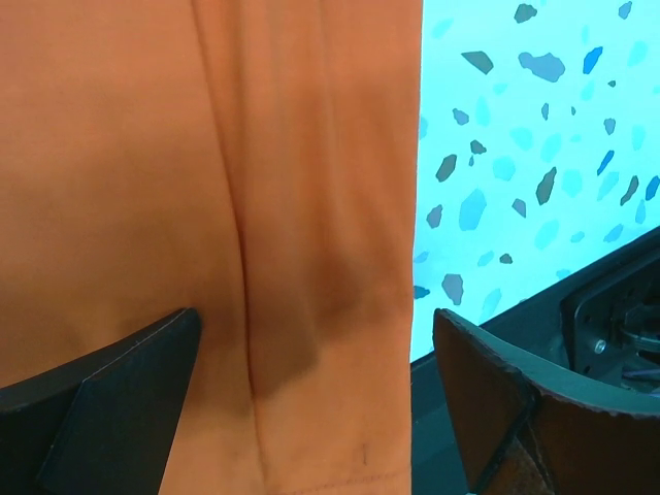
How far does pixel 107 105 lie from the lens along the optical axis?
0.381ft

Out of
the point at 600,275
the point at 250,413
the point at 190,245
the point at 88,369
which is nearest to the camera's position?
the point at 88,369

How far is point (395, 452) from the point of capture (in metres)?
0.198

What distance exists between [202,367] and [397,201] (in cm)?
10.2

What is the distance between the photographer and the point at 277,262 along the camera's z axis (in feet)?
0.508

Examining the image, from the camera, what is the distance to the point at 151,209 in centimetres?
13.4

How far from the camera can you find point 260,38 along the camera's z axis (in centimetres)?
12.6

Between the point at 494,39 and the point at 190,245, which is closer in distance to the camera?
the point at 190,245

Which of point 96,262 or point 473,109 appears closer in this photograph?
point 96,262

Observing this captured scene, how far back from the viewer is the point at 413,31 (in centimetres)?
15.0

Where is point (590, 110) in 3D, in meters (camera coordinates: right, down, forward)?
(0.134, -0.074, 0.209)

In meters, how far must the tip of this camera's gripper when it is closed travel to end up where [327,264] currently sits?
0.026

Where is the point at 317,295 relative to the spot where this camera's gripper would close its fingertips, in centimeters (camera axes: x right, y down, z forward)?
(0.0, -0.6, 1.9)

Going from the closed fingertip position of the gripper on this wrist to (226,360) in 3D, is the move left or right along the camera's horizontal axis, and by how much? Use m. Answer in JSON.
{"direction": "left", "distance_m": 0.035}

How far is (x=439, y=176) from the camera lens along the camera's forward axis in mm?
182

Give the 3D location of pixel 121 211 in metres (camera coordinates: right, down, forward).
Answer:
(-0.070, -0.013, 0.130)

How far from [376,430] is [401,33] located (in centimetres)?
17.3

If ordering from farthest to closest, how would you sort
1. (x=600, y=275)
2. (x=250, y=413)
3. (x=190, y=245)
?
1. (x=600, y=275)
2. (x=250, y=413)
3. (x=190, y=245)

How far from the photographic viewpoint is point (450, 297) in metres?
0.207

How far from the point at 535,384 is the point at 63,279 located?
13.8 cm

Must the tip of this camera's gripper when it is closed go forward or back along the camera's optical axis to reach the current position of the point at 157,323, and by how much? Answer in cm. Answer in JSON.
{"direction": "back", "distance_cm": 2.5}

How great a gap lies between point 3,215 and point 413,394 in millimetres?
189

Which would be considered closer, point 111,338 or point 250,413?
point 111,338

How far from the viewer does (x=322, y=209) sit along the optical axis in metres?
0.159

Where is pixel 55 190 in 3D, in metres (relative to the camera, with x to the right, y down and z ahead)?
(-0.084, -0.018, 0.118)

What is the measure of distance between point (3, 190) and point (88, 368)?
0.204 ft

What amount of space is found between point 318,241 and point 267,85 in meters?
0.061
